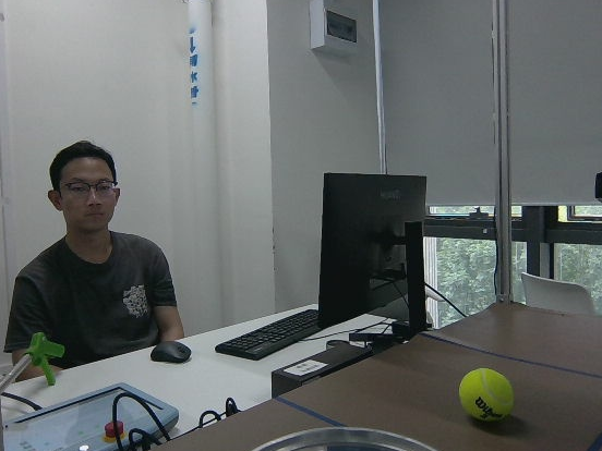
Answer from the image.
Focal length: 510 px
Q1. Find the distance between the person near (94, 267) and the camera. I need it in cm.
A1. The depth is 148.6 centimetres.

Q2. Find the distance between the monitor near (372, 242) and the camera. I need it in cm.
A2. The depth is 115.9 centimetres.

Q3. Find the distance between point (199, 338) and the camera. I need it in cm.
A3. The depth is 145.4 centimetres.

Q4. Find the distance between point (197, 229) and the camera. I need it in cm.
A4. The depth is 265.9 centimetres.

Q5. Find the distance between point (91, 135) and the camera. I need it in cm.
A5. The depth is 250.2 centimetres.

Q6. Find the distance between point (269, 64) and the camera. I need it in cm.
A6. The depth is 243.9 centimetres.

